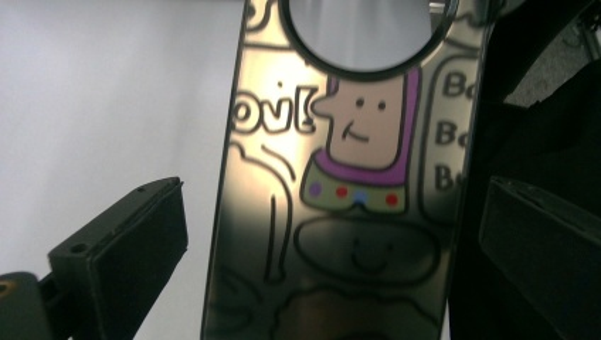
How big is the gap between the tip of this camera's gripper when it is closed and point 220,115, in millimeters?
125

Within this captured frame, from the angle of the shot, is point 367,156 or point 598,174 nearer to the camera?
point 367,156

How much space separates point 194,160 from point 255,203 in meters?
0.114

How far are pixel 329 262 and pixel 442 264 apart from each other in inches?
1.40

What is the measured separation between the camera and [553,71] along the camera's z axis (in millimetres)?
949

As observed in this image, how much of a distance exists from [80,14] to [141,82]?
3.60 inches

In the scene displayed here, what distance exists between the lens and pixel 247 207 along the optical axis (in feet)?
0.327

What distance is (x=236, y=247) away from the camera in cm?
10.0

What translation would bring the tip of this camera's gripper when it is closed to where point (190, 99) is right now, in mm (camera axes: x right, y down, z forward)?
(-87, -57, 102)

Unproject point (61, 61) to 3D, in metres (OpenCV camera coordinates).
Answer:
(-0.179, -0.081, 0.228)

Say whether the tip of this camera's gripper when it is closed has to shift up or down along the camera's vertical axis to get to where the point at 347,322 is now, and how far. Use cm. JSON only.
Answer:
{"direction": "down", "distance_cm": 4.2}

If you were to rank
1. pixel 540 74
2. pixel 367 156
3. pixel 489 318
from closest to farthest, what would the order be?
pixel 367 156
pixel 489 318
pixel 540 74

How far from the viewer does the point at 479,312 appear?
8.43 inches

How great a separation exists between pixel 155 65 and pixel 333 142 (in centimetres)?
18.8

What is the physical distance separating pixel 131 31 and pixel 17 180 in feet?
0.434

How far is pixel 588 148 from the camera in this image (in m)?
0.202

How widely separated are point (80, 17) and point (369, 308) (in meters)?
0.298

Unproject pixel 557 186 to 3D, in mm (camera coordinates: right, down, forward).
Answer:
(168, 10, 199)

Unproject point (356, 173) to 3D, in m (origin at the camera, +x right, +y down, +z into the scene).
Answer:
(0.018, 0.001, 0.097)

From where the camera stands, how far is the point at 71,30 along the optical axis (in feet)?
0.785

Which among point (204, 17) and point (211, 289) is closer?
point (211, 289)

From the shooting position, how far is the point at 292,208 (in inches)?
3.89

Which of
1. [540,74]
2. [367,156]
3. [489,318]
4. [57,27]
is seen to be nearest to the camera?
[367,156]

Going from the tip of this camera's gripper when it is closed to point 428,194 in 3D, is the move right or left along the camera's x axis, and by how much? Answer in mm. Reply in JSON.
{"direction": "right", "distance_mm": 31}

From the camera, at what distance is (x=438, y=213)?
9.6 centimetres

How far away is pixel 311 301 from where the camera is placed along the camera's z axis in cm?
10.0
